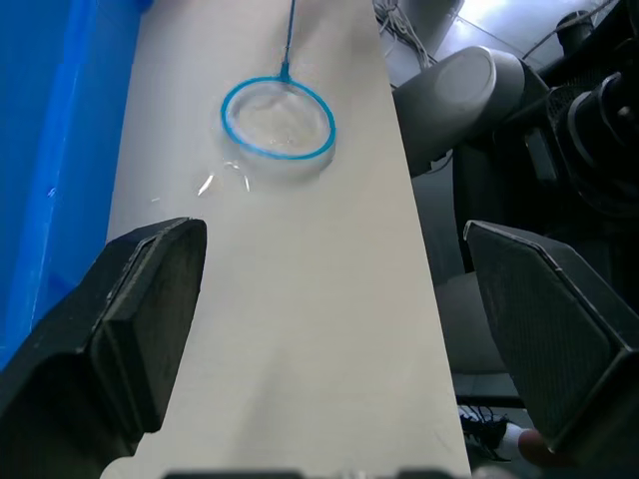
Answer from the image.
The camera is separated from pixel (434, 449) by 196 mm.
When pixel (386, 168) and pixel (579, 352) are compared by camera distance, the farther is pixel (386, 168).
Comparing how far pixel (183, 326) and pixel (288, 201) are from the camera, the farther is pixel (288, 201).
